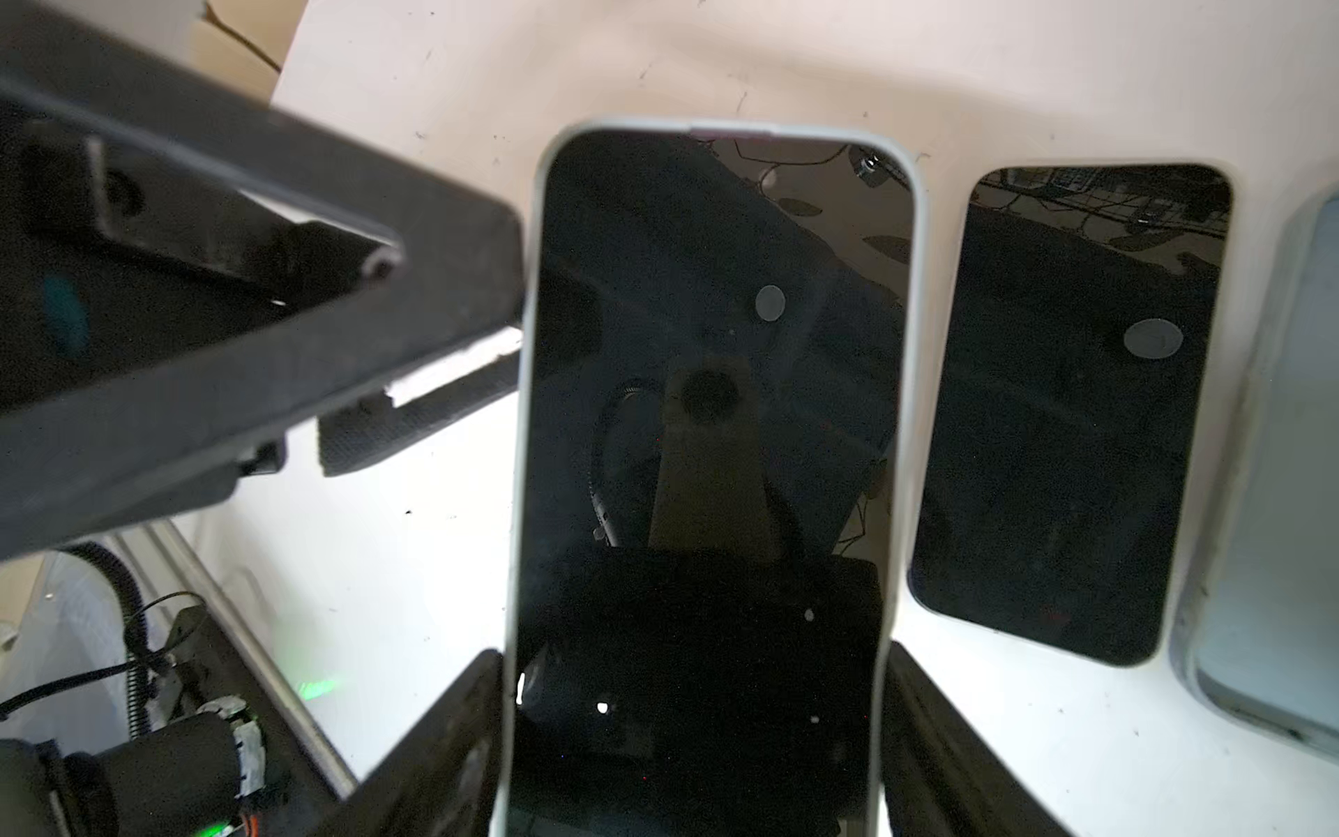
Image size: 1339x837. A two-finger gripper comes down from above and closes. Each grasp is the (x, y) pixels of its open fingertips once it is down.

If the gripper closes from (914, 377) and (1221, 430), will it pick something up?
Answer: Yes

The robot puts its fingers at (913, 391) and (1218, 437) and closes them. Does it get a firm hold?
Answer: Yes

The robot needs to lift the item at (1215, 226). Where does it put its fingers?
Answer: [[907, 385], [1228, 431]]

